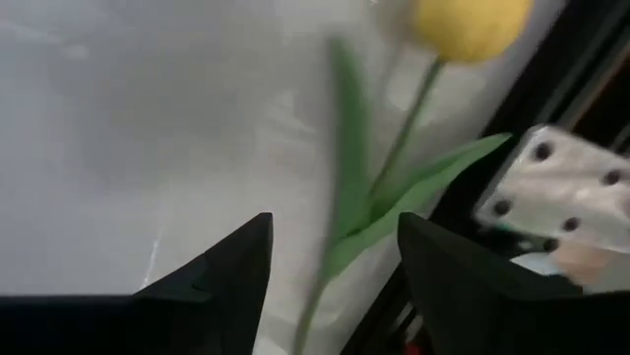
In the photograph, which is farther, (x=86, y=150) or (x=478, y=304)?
(x=86, y=150)

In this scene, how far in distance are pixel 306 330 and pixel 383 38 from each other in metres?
0.177

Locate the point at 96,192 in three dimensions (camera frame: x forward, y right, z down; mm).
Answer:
(134, -92, 8)

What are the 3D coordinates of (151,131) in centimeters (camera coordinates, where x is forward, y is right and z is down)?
(12.6, -6.4, -1.7)

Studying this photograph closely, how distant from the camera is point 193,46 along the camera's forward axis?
114mm

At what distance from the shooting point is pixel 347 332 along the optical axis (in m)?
0.218

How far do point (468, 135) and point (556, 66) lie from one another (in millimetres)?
44

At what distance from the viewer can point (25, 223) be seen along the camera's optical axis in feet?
0.441

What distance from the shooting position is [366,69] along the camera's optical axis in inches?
5.16

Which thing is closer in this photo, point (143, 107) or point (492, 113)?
point (143, 107)

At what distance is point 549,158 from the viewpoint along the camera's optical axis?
5.48 inches

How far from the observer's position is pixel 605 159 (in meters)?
0.142

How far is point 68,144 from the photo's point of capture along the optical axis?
0.400 feet

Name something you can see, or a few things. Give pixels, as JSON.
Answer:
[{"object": "yellow bud", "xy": [471, 24]}]

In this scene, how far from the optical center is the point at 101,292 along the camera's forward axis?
0.162 metres

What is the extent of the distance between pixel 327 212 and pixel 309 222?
0.011 meters

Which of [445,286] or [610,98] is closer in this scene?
[445,286]

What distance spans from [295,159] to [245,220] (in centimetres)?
4.0
